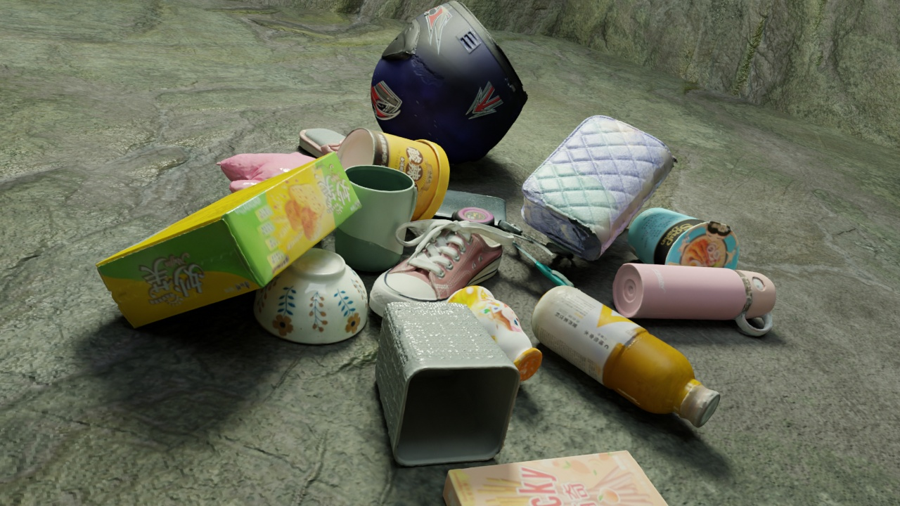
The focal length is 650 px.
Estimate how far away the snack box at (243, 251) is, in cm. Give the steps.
Opposite edges: (117, 305), (352, 187)
True size parallel to the image plane ≈ 25.5 cm
Size in pixels = √((352 - 117)² + (305 - 187)²) = 263 px
Distance from the camera = focal length × true size / size in pixels = 650 × 25.5 / 263 = 63.0 cm
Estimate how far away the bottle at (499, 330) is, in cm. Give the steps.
Opposite edges: (461, 288), (537, 371)
True size parallel to the image plane ≈ 10.8 cm
Size in pixels = √((537 - 461)² + (371 - 288)²) = 113 px
Distance from the camera = focal length × true size / size in pixels = 650 × 10.8 / 113 = 62.1 cm
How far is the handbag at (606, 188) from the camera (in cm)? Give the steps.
Opposite edges: (638, 128), (551, 240)
True size parallel to the image plane ≈ 18.7 cm
Size in pixels = √((638 - 551)² + (240 - 128)²) = 142 px
Distance from the camera = focal length × true size / size in pixels = 650 × 18.7 / 142 = 85.6 cm
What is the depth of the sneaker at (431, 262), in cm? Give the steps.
Opposite edges: (379, 276), (511, 242)
True size parallel to the image plane ≈ 15.3 cm
Size in pixels = √((511 - 379)² + (276 - 242)²) = 136 px
Distance from the camera = focal length × true size / size in pixels = 650 × 15.3 / 136 = 73.1 cm
